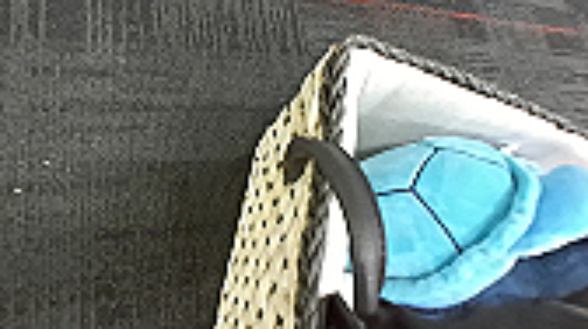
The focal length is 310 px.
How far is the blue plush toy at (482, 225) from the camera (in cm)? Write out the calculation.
Real size ≈ 8.7 cm
Opposite edges: (469, 140), (492, 282)
Apparent size = √((492 − 469)² + (282 − 140)²) = 144 px
Distance from the camera = focal length × real size / apparent size = 310 × 8.7 / 144 = 18.7 cm
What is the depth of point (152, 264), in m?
0.28
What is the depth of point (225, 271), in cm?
29.5
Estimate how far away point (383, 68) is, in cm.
19.8
